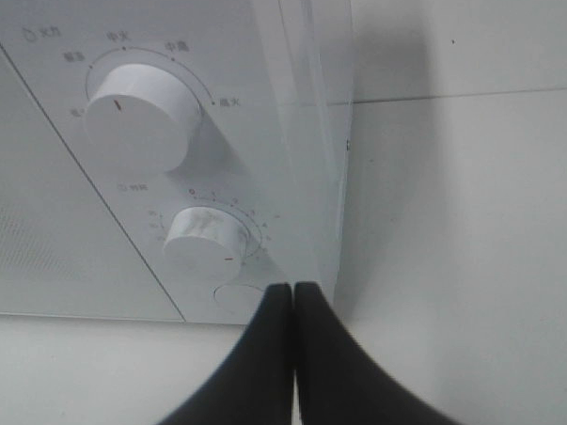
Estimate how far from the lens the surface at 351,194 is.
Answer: Approximately 35.3 centimetres.
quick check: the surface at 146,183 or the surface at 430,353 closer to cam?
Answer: That would be the surface at 146,183.
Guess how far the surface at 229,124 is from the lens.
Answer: 16.6 centimetres from the camera.
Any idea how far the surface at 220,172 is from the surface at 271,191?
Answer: About 2.2 centimetres.
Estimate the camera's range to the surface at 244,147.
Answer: Close to 17.3 centimetres.
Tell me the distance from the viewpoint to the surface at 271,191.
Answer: 18.9 centimetres.
